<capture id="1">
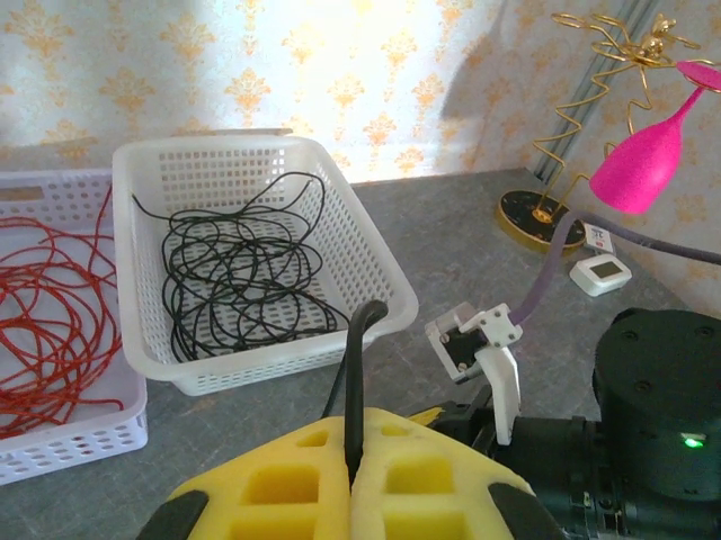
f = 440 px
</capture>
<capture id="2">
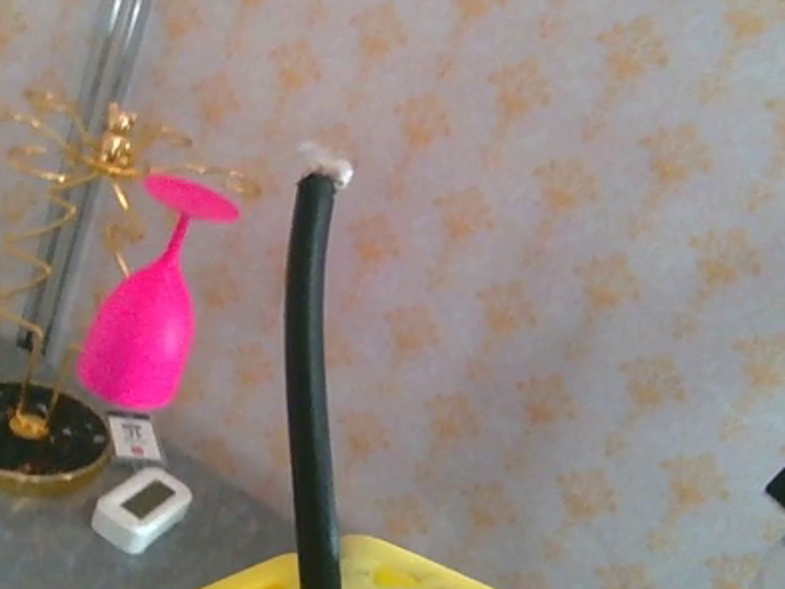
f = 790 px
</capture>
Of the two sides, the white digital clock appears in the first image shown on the right.
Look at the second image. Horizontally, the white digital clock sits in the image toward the left.
